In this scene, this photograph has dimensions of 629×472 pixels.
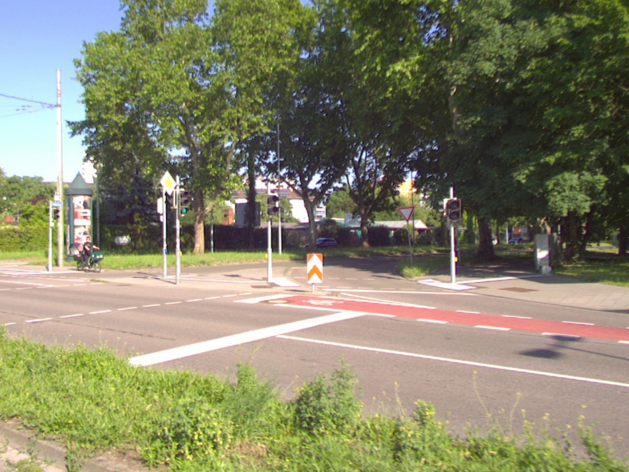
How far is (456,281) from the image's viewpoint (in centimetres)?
2185

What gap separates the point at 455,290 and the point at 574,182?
17.3 ft

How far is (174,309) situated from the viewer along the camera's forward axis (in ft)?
39.1

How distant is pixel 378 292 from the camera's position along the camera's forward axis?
1819cm

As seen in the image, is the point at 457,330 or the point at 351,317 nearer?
the point at 457,330

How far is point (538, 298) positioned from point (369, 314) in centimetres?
698

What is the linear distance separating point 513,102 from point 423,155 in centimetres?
3518

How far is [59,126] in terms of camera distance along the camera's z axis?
98.1ft

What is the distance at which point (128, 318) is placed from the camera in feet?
34.0

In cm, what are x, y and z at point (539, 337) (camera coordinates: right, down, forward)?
(338, 150, 911)

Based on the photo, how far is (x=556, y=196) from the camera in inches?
793

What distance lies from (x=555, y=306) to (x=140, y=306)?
10264 mm

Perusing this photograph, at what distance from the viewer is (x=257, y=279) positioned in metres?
22.7

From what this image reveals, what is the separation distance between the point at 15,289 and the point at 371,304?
453 inches

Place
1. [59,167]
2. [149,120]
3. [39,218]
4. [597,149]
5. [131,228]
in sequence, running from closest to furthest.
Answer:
[597,149], [59,167], [149,120], [39,218], [131,228]

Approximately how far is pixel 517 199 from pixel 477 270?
470cm

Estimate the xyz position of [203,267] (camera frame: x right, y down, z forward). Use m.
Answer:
(-6.61, 1.80, 32.56)

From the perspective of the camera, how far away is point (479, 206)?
2517cm

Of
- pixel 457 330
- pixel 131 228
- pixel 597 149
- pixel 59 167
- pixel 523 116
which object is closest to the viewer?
pixel 457 330

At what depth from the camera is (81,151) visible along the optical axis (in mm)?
37598

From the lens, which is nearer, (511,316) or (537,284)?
(511,316)

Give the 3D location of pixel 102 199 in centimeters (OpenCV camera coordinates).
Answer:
(-2079, -353, 5279)

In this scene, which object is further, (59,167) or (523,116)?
(59,167)
